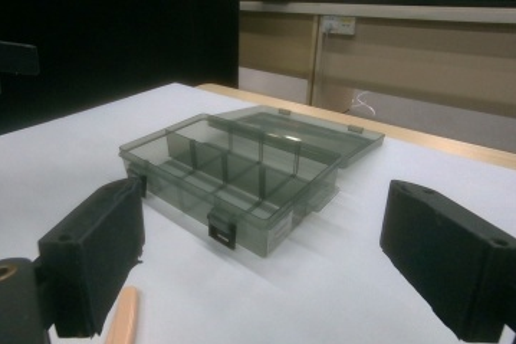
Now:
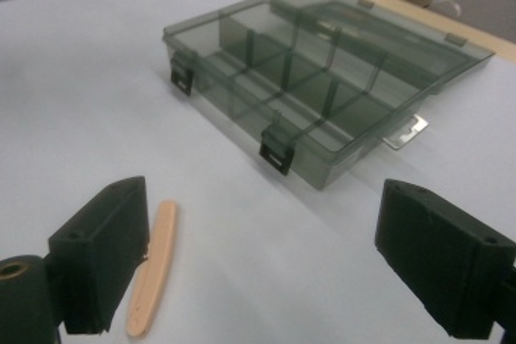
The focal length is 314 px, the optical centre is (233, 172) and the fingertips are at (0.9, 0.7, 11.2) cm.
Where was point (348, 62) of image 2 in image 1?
[275, 154]
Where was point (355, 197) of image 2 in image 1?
[296, 259]
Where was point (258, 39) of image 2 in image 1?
[199, 146]
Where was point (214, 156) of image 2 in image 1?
[170, 243]
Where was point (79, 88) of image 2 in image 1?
[44, 205]
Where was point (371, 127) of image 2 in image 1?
[293, 197]
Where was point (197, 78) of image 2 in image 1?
[150, 181]
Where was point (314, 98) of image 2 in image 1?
[250, 185]
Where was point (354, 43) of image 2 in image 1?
[274, 139]
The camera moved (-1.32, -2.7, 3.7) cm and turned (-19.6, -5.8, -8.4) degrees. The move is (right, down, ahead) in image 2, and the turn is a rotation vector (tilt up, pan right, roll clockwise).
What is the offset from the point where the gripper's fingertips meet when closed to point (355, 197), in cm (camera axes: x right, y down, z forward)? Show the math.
In image 1: (296, 259)
Lens distortion: small
Without the rotation = (296, 259) rotated by (19.6, 5.8, 8.4) degrees = (321, 161)
Disparity in y = 161 - 197 = -36 px
Pixels from centre = 161 - 172 = -11 px
Depth = (focal length · move down - pixels from centre · move ahead) / disparity = (314 · (-2.7) - (-11) · 3.7) / (-36) = (-847.8 - (-40.7)) / (-36) = -807.1 / (-36) = 22.4 cm
Right of the camera = (x - centre x) · depth / focal length = (355 - 233) · 22.4 / 314 = 8.7 cm
Down from the camera = (y - centre y) · depth / focal length = (197 - 172) · 22.4 / 314 = 1.8 cm
Offset = (right, down, depth) - fingertips = (8.7, 1.8, 22.4) - (0.9, 0.7, 11.2) = (7.8, 1.1, 11.2) cm
If I closed now, would that point be between the fingertips? no
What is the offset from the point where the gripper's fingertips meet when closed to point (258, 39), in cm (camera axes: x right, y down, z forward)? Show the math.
In image 1: (199, 146)
Lens distortion: small
Without the rotation = (199, 146) rotated by (19.6, 5.8, 8.4) degrees = (242, 28)
Disparity in x = 242 - 258 = -16 px
Pixels from centre = 242 - 233 = 9 px
Depth = (focal length · move right - pixels from centre · move ahead) / disparity = (314 · (-1.32) - 9 · 3.7) / (-16) = (-414.48 - 33.3) / (-16) = -447.78 / (-16) = 28.0 cm
Right of the camera = (x - centre x) · depth / focal length = (258 - 233) · 28.0 / 314 = 2.2 cm
Down from the camera = (y - centre y) · depth / focal length = (39 - 172) · 28.0 / 314 = -11.9 cm
Offset = (right, down, depth) - fingertips = (2.2, -11.9, 28.0) - (0.9, 0.7, 11.2) = (1.3, -12.6, 16.8) cm
If I closed now, would that point be between the fingertips? no
